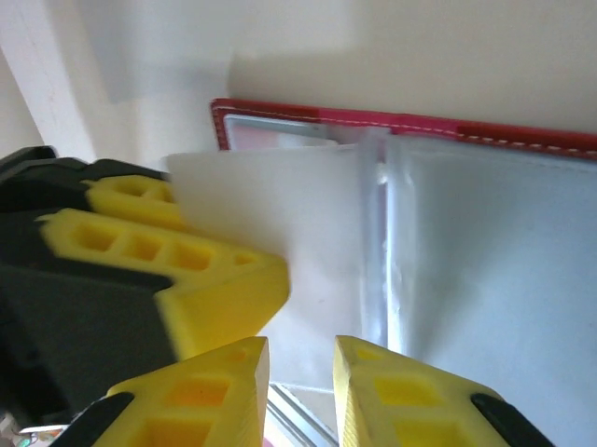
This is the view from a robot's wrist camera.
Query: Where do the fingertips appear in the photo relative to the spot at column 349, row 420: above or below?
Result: above
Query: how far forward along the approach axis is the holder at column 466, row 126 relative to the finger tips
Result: approx. 1.3cm
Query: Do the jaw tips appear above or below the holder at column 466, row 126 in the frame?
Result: below
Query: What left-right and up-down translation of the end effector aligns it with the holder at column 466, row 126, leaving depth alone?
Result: right 3.6cm and up 5.5cm
